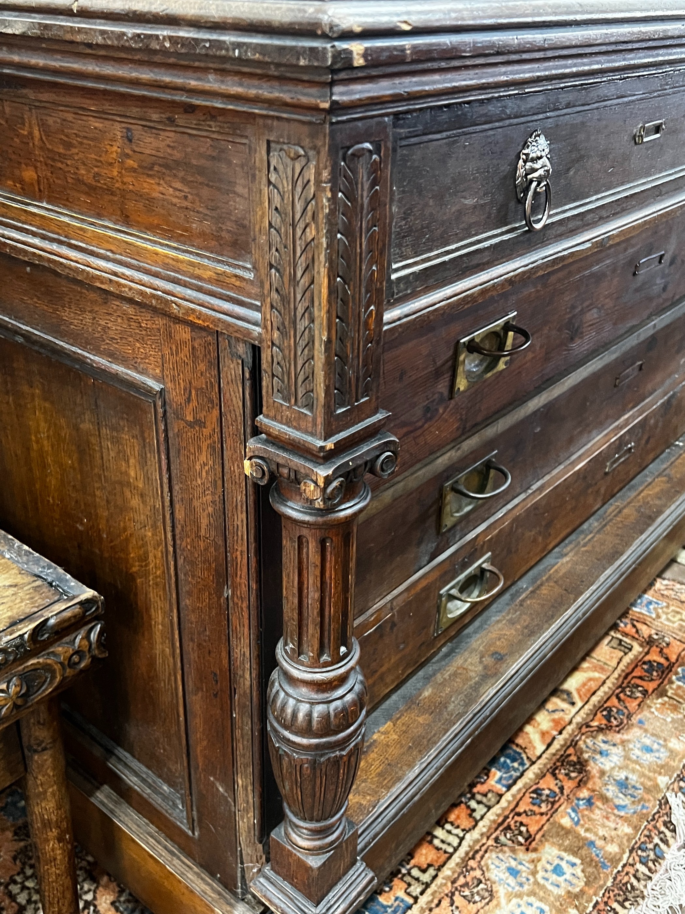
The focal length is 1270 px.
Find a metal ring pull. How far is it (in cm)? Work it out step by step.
Pixel: (534, 177)
Edges: (534, 131), (534, 230)
Size in pixels = 230 − 131 = 99 px
Physical size ≈ 9.8 cm
Depth = focal length × physical size ÷ size in pixels = 1270 × 9.8 ÷ 99 = 125.7 cm
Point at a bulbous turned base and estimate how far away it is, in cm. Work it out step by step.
Pixel: (316, 746)
Edges: (312, 854), (318, 669)
Size in pixels = √((318 − 312)² + (854 − 669)²) = 185 px
Physical size ≈ 18.4 cm
Depth = focal length × physical size ÷ size in pixels = 1270 × 18.4 ÷ 185 = 126.3 cm
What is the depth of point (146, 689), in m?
1.439
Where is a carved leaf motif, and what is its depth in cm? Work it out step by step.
Pixel: (290, 274)
Edges: (289, 146), (294, 406)
Size in pixels = √((294 − 289)² + (406 − 146)²) = 260 px
Physical size ≈ 21.6 cm
Depth = focal length × physical size ÷ size in pixels = 1270 × 21.6 ÷ 260 = 105.5 cm
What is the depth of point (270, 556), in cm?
124.6
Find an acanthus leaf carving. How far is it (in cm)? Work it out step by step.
Pixel: (357, 274)
Edges: (350, 406), (362, 143)
Size in pixels = √((362 − 350)² + (406 − 143)²) = 263 px
Physical size ≈ 21.9 cm
Depth = focal length × physical size ÷ size in pixels = 1270 × 21.9 ÷ 263 = 105.8 cm
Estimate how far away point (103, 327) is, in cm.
126.0
